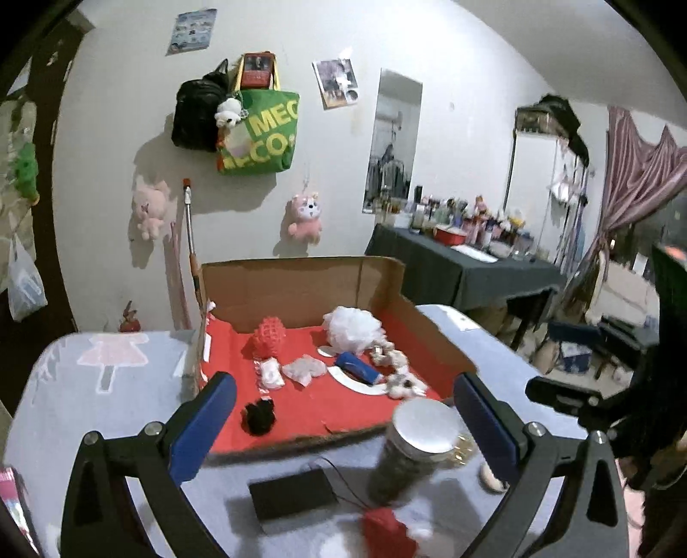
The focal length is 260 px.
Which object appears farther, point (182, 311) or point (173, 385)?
point (182, 311)

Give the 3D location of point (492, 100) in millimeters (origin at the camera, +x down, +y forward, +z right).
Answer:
(-1478, 1314, 1110)

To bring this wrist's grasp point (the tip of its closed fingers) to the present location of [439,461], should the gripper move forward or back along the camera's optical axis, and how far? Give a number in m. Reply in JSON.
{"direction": "forward", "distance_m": 0.038}

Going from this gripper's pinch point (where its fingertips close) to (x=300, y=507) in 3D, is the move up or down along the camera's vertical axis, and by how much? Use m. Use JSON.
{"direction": "down", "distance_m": 0.129}

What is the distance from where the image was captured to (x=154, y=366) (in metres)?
0.33

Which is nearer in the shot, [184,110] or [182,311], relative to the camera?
[184,110]

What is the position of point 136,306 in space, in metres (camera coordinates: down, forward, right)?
(0.044, 1.079, -1.102)

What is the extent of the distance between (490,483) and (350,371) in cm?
26.4

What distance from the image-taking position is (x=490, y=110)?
4.432 feet

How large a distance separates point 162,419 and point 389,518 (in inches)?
11.46

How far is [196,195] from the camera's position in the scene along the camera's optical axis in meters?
1.01

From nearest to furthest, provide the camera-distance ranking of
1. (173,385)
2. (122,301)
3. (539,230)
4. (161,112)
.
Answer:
(173,385)
(161,112)
(122,301)
(539,230)

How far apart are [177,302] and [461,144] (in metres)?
1.96

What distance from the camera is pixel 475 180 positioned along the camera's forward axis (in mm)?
1586

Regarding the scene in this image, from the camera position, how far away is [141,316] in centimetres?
111.3

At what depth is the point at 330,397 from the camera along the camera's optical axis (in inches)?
13.58

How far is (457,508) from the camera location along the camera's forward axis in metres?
0.20

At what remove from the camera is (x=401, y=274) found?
1.615 ft

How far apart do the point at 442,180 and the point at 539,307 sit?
111.6 centimetres

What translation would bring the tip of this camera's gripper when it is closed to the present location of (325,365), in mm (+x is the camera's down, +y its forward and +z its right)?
(68, 257, -28)

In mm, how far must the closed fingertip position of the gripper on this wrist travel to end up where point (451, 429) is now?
115

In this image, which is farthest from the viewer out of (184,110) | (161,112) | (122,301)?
(122,301)

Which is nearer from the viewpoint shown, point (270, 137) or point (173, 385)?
point (173, 385)

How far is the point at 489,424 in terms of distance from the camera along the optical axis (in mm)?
73

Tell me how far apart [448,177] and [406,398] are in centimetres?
158.2

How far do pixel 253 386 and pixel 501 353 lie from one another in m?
0.48

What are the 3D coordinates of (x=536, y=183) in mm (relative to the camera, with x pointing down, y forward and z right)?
(-862, 1458, 1455)
